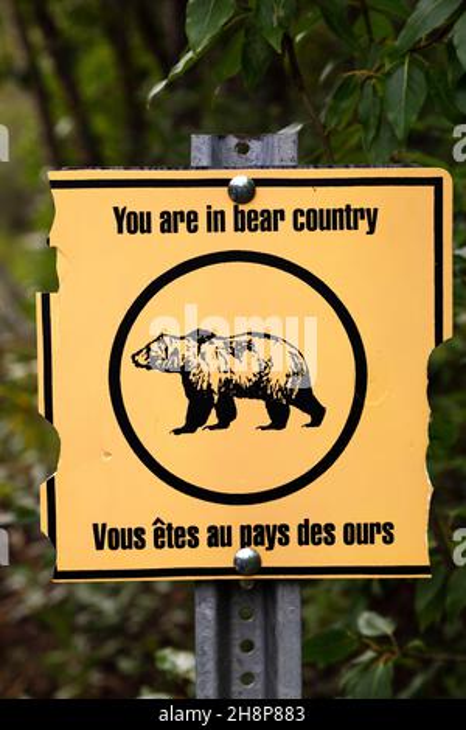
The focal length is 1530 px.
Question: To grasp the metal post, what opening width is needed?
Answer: about 7.2 centimeters

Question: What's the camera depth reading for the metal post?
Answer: about 112.3 centimeters

